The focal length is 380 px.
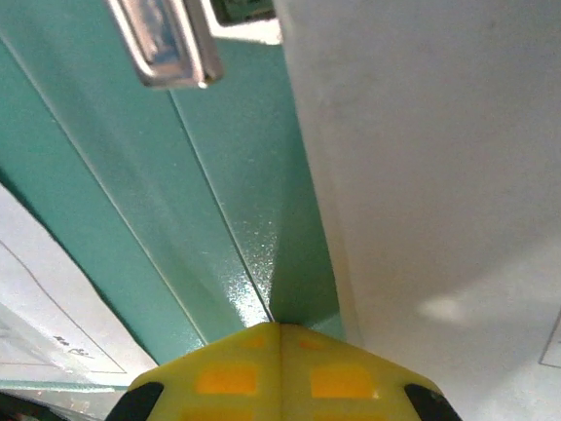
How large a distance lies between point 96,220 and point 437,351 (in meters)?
0.08

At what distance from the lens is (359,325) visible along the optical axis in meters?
0.08

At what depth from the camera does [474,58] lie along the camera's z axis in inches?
1.59

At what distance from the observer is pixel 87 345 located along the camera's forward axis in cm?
12.4

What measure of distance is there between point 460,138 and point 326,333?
2.23 inches

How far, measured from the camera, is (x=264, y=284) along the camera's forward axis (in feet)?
0.26

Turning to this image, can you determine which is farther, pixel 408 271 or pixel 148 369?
pixel 148 369

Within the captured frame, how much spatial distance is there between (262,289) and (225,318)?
0.02 meters

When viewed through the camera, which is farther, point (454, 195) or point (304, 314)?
point (304, 314)

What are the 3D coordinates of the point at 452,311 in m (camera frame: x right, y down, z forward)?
(0.033, 0.019, 0.073)

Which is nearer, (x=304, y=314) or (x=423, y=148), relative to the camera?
(x=423, y=148)

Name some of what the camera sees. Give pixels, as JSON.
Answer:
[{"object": "metal clip", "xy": [158, 26]}]

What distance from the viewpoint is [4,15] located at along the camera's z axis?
47 millimetres

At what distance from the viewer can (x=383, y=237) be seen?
62 millimetres

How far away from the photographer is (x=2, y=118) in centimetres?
6.0

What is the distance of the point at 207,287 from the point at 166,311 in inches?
0.76

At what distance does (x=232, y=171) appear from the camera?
0.190ft

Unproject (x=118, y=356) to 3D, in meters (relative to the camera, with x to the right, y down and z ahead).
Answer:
(-0.053, 0.047, 0.124)
